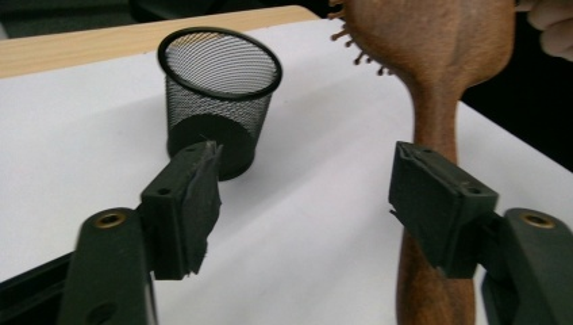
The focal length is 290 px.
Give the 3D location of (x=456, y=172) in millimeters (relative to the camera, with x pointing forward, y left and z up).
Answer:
(80, -46, -3)

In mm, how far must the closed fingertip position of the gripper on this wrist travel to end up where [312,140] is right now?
222

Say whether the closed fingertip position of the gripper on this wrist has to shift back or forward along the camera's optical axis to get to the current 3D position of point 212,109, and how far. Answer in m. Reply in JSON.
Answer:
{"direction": "forward", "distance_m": 0.084}

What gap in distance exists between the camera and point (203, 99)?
191 mm

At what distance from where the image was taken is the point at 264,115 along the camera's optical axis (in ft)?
0.784

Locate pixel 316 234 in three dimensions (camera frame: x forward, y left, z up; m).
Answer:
(0.255, -0.026, -0.063)

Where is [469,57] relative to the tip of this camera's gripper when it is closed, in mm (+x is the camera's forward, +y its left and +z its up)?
(12, -69, 53)

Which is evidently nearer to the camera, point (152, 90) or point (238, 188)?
point (238, 188)

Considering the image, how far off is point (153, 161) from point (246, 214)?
0.095 m

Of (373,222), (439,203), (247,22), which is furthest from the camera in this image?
(247,22)

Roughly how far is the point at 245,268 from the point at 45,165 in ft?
0.576

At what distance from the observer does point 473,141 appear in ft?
1.383

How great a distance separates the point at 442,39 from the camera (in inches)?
4.92

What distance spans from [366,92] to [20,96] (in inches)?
15.69

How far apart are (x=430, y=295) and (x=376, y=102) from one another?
366 millimetres

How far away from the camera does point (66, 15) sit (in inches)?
53.62

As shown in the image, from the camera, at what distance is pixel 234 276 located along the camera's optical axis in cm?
21.3

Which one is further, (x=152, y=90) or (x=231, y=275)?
(x=152, y=90)

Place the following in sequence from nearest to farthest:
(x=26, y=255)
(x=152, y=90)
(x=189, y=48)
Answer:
(x=26, y=255) → (x=189, y=48) → (x=152, y=90)

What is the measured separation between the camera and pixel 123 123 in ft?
0.899

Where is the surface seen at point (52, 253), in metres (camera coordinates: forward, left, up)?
(0.190, 0.154, -0.060)

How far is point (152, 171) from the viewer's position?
0.821ft

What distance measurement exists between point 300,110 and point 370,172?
113 mm

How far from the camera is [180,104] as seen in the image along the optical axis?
204 mm

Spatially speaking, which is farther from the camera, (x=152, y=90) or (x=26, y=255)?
(x=152, y=90)

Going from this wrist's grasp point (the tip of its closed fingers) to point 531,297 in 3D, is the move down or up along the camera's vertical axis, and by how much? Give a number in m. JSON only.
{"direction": "down", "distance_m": 0.016}

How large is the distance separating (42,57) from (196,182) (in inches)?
14.60
